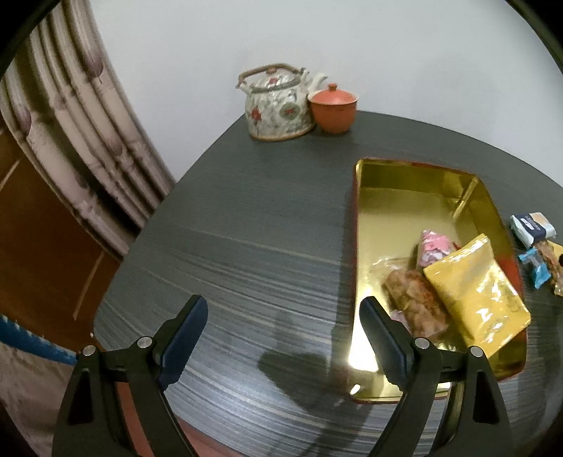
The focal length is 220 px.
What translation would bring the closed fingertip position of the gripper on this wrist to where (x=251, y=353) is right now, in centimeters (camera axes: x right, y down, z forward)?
(-2.7, 6.8, 4.3)

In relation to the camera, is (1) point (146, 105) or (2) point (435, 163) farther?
(1) point (146, 105)

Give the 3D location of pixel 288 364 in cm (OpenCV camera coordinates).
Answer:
(0.5, 10.8, 16.4)

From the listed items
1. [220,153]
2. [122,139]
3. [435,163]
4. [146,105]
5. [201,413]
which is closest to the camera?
[201,413]

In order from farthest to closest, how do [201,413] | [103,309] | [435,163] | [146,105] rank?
1. [146,105]
2. [435,163]
3. [103,309]
4. [201,413]

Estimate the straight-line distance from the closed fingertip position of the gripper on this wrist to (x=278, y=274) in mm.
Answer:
85

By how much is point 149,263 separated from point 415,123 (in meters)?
0.56

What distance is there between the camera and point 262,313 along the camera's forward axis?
0.638 ft

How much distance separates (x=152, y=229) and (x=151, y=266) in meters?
0.07

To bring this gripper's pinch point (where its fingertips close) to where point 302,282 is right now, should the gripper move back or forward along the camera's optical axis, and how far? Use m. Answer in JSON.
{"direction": "forward", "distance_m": 0.076}

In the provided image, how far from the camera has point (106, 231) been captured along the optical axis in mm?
625

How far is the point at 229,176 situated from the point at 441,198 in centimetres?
31.4

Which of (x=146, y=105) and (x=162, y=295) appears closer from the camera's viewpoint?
(x=162, y=295)

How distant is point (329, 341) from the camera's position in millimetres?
169

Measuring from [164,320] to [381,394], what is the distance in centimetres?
22.7

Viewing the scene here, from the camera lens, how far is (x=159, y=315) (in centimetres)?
20.7

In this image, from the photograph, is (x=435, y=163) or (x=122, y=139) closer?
(x=435, y=163)

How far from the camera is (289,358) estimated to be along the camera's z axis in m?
0.17

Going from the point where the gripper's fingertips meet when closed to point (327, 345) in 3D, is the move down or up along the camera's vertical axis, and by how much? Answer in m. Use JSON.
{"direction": "down", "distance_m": 0.057}

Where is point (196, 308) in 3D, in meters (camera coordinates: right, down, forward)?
(-0.041, 0.033, 0.094)

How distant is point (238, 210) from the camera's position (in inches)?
10.93

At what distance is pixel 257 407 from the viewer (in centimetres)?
14.3

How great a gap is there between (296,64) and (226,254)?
427 mm

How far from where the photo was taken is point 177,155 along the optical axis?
74.3 cm

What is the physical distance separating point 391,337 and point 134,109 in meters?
0.95

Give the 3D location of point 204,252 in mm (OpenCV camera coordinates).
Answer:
(-93, 17, 248)

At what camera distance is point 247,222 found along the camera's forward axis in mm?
263
